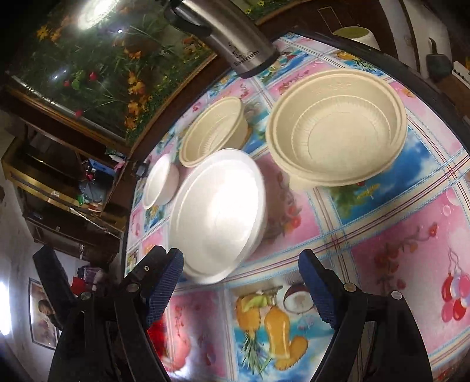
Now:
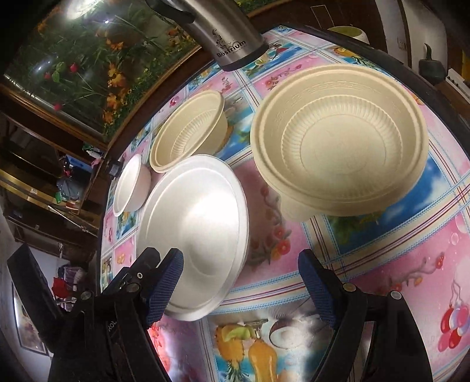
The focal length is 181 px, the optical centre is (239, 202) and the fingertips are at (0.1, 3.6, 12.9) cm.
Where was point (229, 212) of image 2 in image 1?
[250, 195]
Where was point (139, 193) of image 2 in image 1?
[169, 187]
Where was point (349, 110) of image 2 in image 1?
[347, 107]
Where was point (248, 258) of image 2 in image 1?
[265, 233]
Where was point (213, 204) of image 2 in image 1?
[237, 190]
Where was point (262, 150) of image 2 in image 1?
[275, 143]
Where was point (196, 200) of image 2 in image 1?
[222, 188]
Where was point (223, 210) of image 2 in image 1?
[245, 194]
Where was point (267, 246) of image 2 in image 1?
[282, 221]
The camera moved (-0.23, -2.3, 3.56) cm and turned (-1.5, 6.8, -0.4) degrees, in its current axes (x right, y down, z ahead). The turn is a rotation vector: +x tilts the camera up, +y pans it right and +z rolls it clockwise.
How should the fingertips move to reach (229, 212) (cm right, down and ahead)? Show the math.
Match in image 1: (250, 195)
Lens distortion: small
Without the rotation = (250, 195) rotated by (1.5, -6.8, 0.4) degrees = (229, 190)
Shift in y = 190 - 212 = -22 px
Pixels from centre = 190 - 202 = -12 px
Depth = (focal length * move down - pixels from centre * move ahead) / shift = (181 * (-2.3) - (-12) * 3.56) / (-22) = (-416.3 - (-42.72)) / (-22) = -373.58 / (-22) = 17.0 cm
Right of the camera = (x - centre x) * depth / focal length = (229 - 239) * 17.0 / 181 = -0.9 cm
Down from the camera = (y - centre y) * depth / focal length = (212 - 202) * 17.0 / 181 = 0.9 cm
From the fingertips = (right, down, depth) - fingertips = (-0.9, 0.9, 17.0) - (0.1, 3.6, 12.9) = (-1.0, -2.7, 4.1) cm
Is that point where the fingertips would close? no
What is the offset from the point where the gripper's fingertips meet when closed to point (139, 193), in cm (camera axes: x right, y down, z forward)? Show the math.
Match in image 1: (169, 187)
Lens distortion: noticeable, but triangulation still works here
Without the rotation = (169, 187) rotated by (1.5, -6.8, 0.4) degrees = (143, 181)
Shift in y = 181 - 193 = -12 px
Pixels from centre = 181 - 202 = -21 px
Depth = (focal length * move down - pixels from centre * move ahead) / shift = (181 * (-2.3) - (-21) * 3.56) / (-12) = (-416.3 - (-74.76)) / (-12) = -341.54 / (-12) = 28.5 cm
Right of the camera ≈ -17.7 cm
Down from the camera ≈ -1.6 cm
From the fingertips = (right, down, depth) - fingertips = (-17.7, -1.6, 28.5) - (0.1, 3.6, 12.9) = (-17.8, -5.2, 15.6) cm
Is that point where the fingertips would close? no
